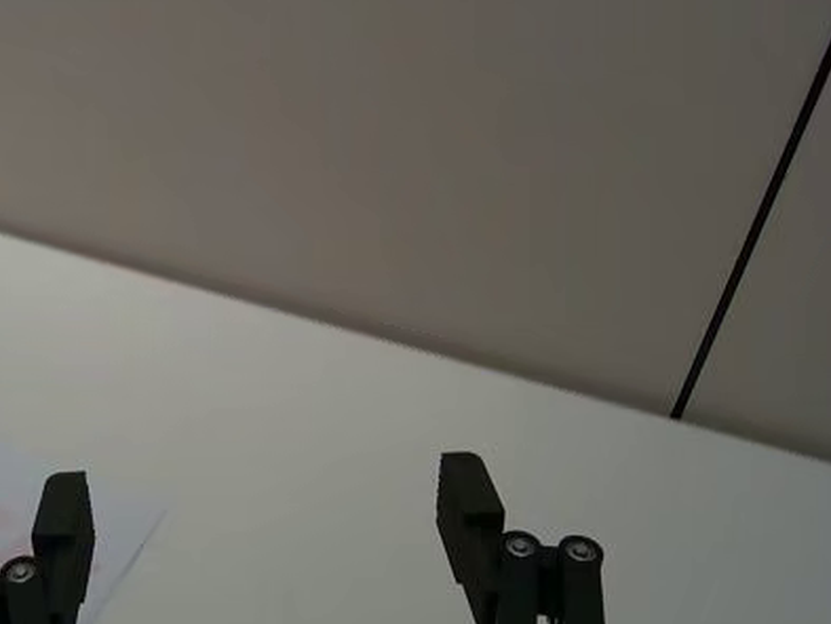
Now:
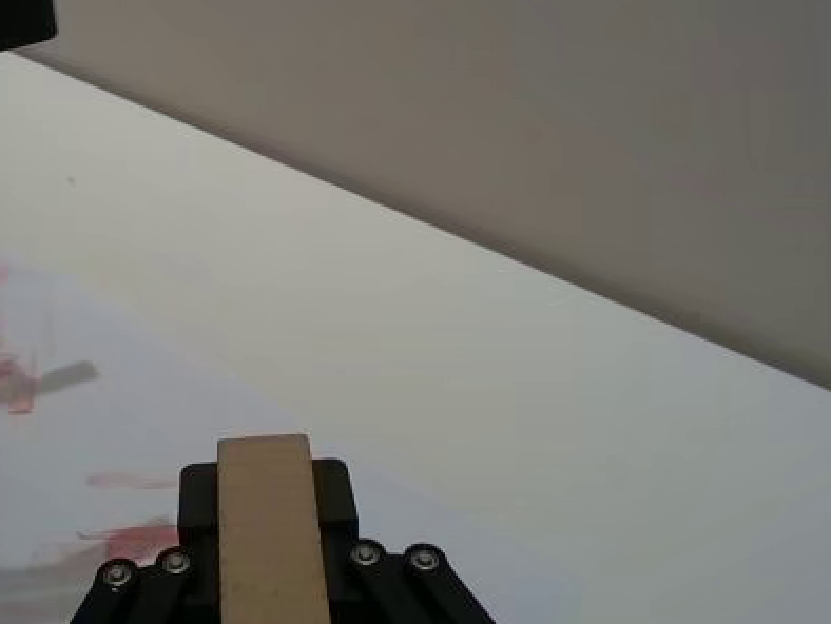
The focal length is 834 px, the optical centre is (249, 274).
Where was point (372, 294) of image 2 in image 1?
[16, 317]
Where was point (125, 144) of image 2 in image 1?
out of view
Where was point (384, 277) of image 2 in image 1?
[29, 303]
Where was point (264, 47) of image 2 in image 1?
out of view
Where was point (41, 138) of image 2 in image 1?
out of view
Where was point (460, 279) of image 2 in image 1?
[95, 297]
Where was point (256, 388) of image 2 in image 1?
out of view
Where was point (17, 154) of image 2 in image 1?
out of view
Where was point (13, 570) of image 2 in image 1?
out of view
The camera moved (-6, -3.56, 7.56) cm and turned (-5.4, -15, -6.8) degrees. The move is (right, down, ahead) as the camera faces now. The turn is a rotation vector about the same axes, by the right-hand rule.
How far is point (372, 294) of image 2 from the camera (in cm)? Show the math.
Same point in image 1: (16, 317)
Lens distortion: small
With the camera's turn undone = (16, 317) rotated by (5.4, 15, 6.8) degrees = (241, 224)
Shift in x = 241 − 372 = -131 px
Pixels from centre = 241 − 249 = -8 px
Depth = (focal length × move right − pixels from centre × move ahead) ÷ shift = (834 × (-6) − (-8) × 7.56) ÷ (-131) = (-5004 − (-60.48)) ÷ (-131) = -4943.52 ÷ (-131) = 37.7 cm
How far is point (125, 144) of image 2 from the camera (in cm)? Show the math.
Same point in image 1: out of view, so can't triangulate
Depth ≈ 47.0 cm
